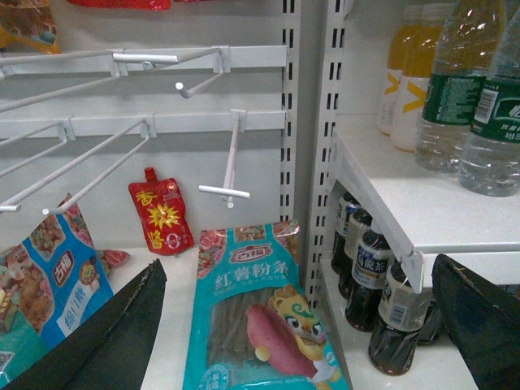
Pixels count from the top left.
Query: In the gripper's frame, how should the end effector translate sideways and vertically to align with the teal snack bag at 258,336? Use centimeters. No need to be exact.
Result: Left 2 cm, then down 30 cm.
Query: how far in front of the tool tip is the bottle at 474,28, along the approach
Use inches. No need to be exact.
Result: 12 in.
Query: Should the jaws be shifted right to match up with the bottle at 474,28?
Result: Yes.
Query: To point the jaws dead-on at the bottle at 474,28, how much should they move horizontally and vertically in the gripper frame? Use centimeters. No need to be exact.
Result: Right 21 cm, then up 6 cm.
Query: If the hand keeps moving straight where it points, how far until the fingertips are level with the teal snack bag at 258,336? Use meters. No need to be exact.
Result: 0.20 m.
